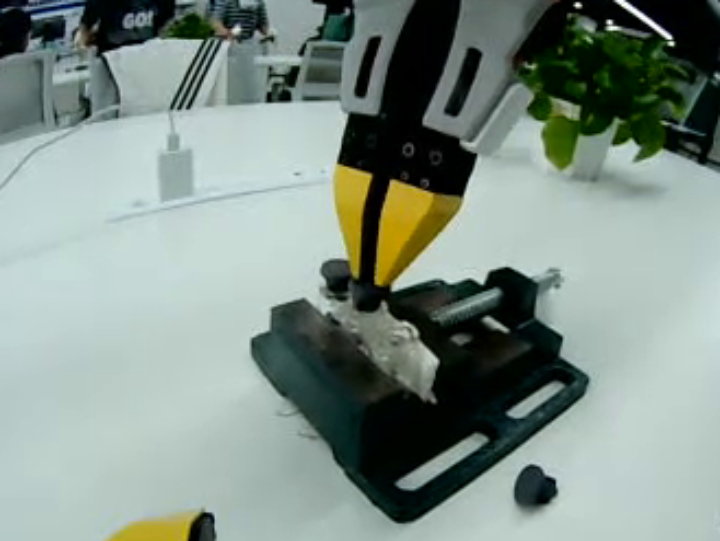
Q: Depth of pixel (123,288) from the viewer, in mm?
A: That's 308 millimeters.
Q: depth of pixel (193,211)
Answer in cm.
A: About 44.1 centimeters.
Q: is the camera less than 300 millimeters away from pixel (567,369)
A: Yes.
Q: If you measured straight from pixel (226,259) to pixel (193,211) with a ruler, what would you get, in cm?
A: They're about 11.9 centimeters apart.
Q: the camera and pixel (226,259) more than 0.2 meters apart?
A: Yes.
